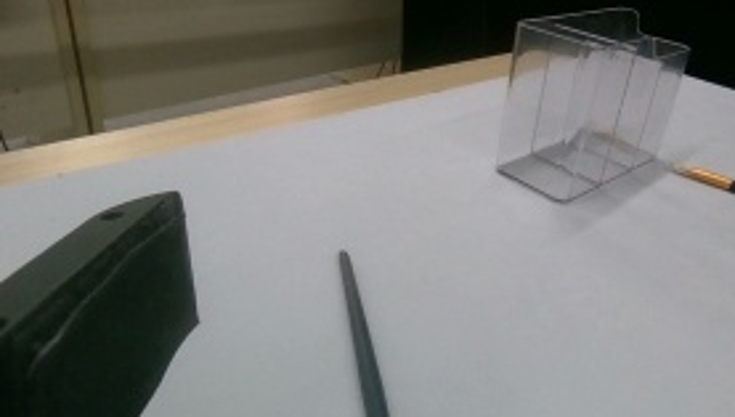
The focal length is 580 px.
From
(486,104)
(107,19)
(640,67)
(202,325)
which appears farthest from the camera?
(107,19)

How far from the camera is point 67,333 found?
0.06 meters

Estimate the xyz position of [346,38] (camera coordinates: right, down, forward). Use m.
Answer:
(-0.066, -0.553, 1.856)

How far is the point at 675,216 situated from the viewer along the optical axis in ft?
1.13

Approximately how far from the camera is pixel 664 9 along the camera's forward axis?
934 millimetres

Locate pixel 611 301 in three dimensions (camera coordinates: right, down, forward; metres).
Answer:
(0.118, 0.045, 0.272)

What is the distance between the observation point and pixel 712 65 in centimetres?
87.5

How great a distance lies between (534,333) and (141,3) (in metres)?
1.43

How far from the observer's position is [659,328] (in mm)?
257

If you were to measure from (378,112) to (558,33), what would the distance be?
16.1cm

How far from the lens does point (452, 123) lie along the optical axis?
45.1 cm

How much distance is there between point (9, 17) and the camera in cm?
125.1

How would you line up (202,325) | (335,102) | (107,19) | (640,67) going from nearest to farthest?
(202,325) < (640,67) < (335,102) < (107,19)

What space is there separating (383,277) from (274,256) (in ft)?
0.18

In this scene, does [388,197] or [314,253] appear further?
[388,197]

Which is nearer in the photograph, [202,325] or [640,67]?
[202,325]

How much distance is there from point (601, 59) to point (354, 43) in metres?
1.66

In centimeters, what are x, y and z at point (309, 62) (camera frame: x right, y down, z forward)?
(-17.9, -45.8, 180.2)

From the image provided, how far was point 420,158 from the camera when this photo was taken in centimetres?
39.6

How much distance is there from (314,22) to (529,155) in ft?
4.96

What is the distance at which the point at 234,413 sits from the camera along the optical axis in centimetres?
21.2

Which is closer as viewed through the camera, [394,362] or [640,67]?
[394,362]

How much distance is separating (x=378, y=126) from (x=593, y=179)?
16.5 cm
